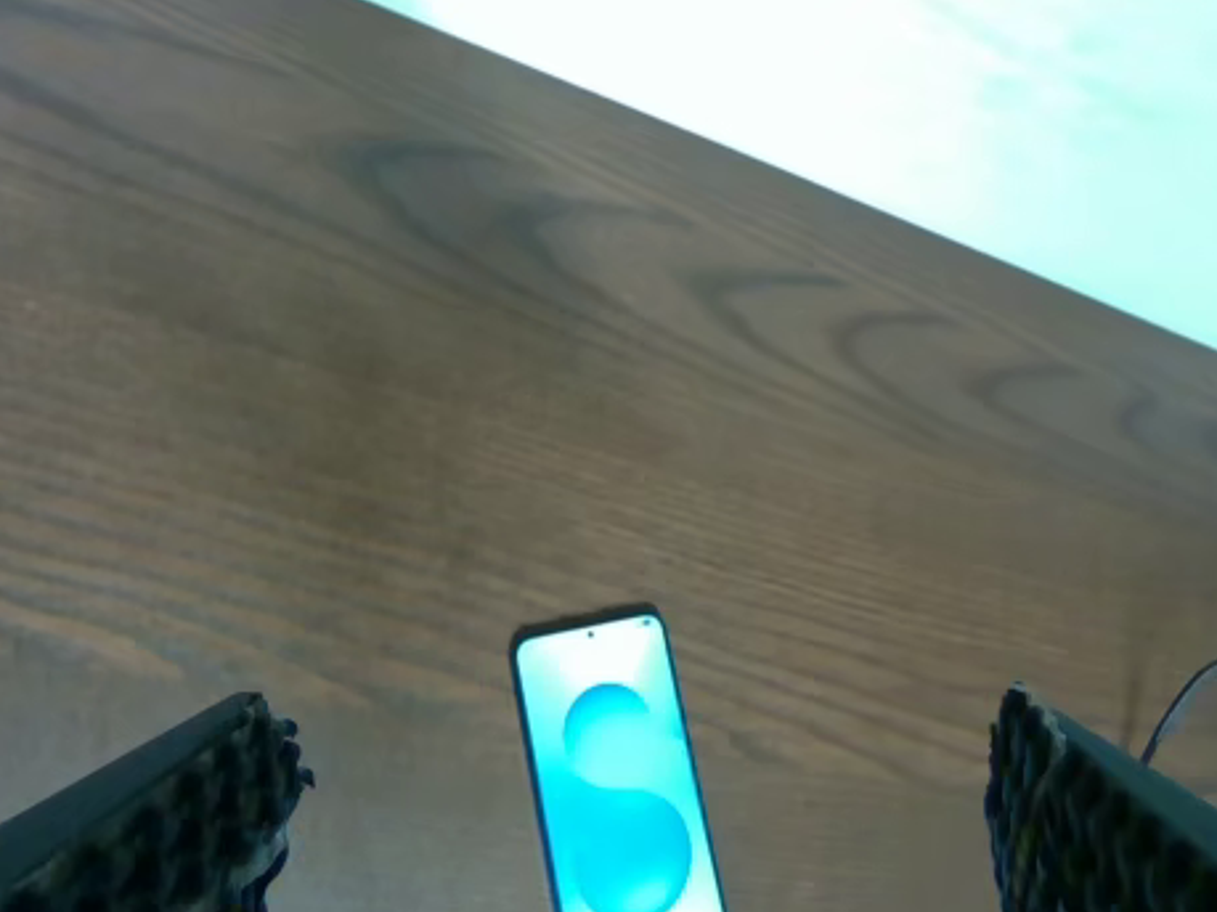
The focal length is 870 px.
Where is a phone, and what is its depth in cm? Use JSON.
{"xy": [629, 849], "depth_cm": 37.4}
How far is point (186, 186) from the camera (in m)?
0.390
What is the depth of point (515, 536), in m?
0.404
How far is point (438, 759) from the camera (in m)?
0.361
